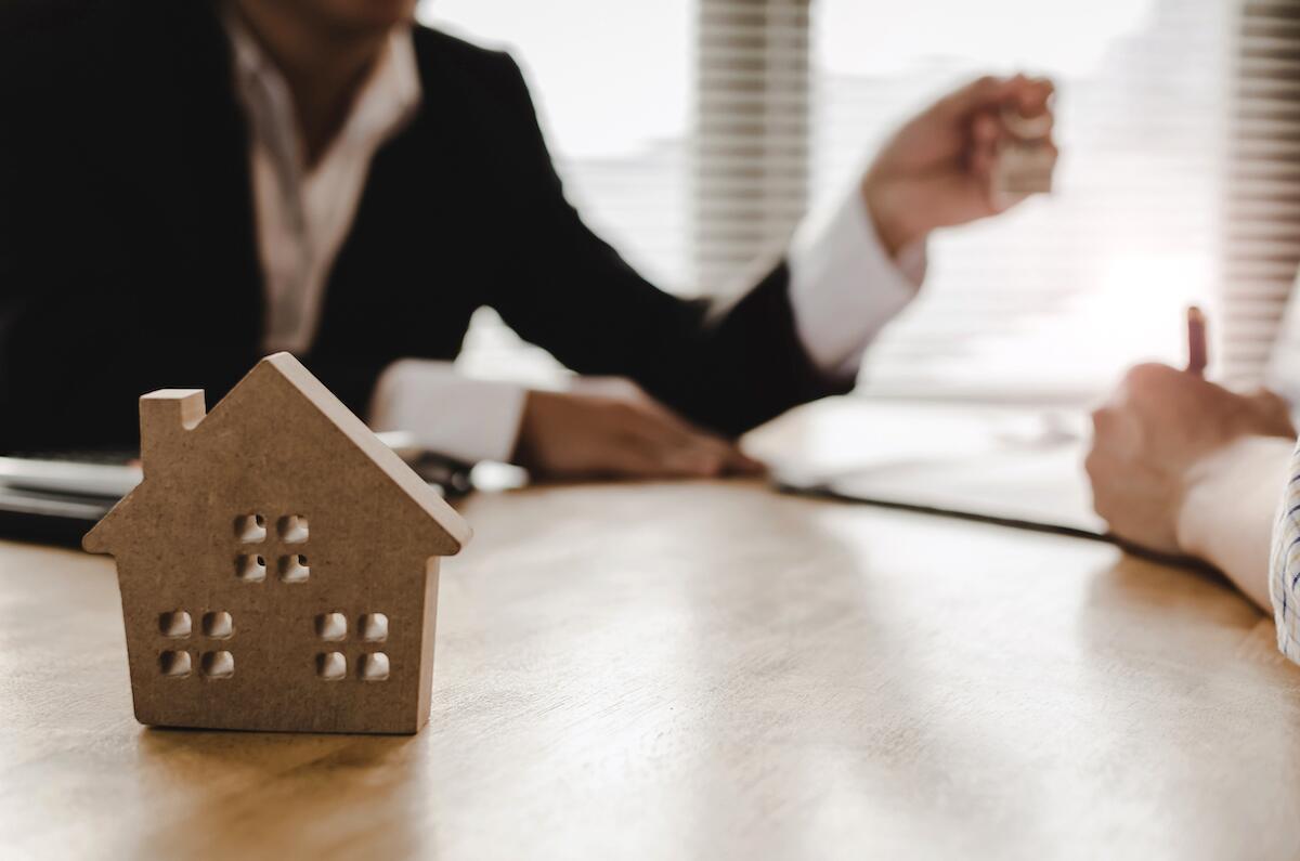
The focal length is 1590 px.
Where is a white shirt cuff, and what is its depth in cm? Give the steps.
Location: (847, 285)
Opposite edges: (833, 375), (859, 190)
Apparent size = √((859 - 833)² + (375 - 190)²) = 187 px
Actual size ≈ 12.0 cm
Distance = focal length · actual size / apparent size = 1590 · 12.0 / 187 = 102.0 cm
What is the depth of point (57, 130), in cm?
104.4
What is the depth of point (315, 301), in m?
1.17
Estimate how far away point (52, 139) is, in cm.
104.4
